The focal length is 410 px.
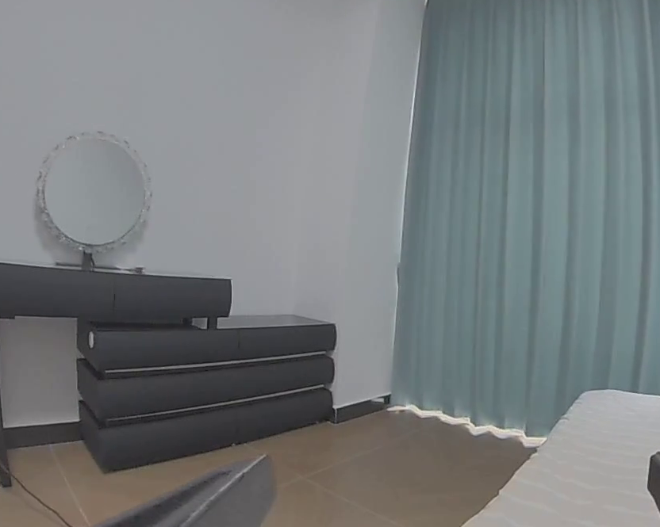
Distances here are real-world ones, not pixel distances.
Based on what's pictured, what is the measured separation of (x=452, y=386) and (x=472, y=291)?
1.788ft

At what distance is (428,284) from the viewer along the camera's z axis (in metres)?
2.257

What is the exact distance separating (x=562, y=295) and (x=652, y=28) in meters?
1.445

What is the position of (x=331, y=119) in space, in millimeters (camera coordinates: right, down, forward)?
(-18, -795, 2261)

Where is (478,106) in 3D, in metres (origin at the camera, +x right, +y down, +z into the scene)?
(0.785, -0.883, 2.095)

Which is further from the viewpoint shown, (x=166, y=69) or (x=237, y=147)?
(x=237, y=147)

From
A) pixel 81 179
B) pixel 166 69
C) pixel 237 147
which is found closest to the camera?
pixel 81 179

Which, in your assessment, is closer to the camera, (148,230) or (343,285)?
(148,230)

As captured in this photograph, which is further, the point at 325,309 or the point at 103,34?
the point at 325,309

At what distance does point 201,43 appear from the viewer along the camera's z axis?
1.871 meters

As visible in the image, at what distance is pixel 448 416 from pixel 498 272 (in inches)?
34.26

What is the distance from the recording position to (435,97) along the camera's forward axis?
2300 millimetres

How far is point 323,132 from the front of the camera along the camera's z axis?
228.8 centimetres

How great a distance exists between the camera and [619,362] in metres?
1.522

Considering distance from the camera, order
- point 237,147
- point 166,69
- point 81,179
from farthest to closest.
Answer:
point 237,147 > point 166,69 > point 81,179

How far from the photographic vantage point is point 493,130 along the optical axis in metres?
2.025

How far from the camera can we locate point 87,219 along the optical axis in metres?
1.584

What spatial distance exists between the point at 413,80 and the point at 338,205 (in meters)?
0.967

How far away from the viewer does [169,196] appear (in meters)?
1.866

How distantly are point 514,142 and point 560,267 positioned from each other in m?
0.705

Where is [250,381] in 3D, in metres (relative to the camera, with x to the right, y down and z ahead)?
(-0.358, 0.506, 1.806)

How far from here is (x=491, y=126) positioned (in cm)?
203.4

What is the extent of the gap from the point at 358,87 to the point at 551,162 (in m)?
1.098
